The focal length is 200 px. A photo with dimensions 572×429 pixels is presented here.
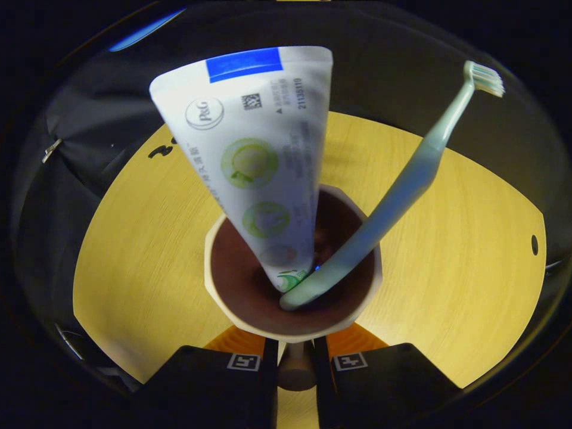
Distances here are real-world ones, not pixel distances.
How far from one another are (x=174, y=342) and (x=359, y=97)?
18.24 inches

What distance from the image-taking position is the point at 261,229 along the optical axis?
2.55 inches

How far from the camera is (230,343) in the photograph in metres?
0.074

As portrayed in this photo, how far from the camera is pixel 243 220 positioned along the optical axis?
6.2 centimetres

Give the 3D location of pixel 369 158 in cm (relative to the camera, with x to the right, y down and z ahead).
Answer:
(11.4, -8.8, 23.5)

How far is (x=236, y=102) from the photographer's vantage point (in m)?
0.037

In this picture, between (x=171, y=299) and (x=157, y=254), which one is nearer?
(x=171, y=299)

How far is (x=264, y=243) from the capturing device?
0.070 metres

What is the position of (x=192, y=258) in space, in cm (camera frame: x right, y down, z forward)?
(-11.0, 5.8, 20.0)

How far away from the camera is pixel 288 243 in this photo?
72mm

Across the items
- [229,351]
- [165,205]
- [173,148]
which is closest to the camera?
[229,351]

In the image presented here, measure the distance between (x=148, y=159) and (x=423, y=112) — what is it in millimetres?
514

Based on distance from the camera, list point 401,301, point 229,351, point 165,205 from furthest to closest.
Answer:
point 165,205 → point 401,301 → point 229,351

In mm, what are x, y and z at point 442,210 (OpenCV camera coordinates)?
(199, -8, 185)

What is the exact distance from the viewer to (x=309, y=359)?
6.8 cm

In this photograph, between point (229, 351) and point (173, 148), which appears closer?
point (229, 351)

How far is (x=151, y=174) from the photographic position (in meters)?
0.285

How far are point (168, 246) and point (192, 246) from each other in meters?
0.041

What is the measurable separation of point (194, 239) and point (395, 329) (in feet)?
0.826

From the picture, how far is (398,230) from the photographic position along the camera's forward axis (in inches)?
7.25

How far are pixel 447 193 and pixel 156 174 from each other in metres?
0.465

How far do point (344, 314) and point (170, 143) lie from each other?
16.65 inches
